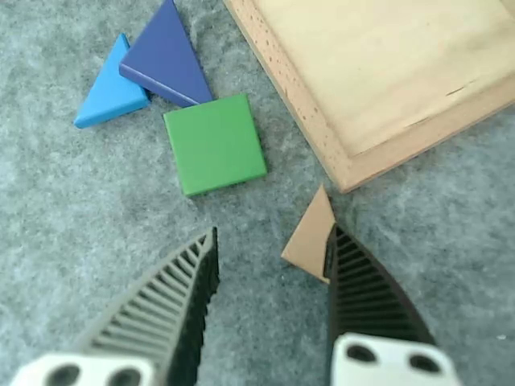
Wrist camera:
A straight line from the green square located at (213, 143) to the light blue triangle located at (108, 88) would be 5.3 cm long.
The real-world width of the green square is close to 3.1 cm.
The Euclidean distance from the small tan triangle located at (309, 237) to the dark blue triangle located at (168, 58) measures 8.9 cm.
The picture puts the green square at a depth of 13.1 cm.
